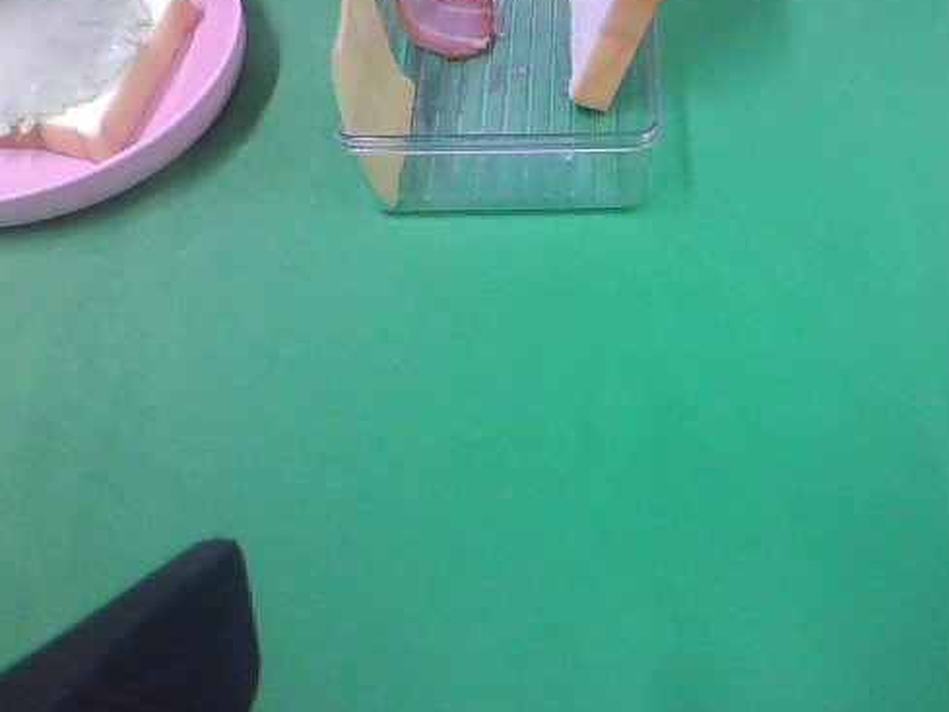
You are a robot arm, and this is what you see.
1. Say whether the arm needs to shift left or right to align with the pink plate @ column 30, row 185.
Left.
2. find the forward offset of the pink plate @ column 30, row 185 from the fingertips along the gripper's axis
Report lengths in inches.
13.3 inches.
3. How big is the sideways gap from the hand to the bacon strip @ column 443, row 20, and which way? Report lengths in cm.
7.5 centimetres to the left.
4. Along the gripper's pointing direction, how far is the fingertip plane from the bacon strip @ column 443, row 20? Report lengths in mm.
428 millimetres.
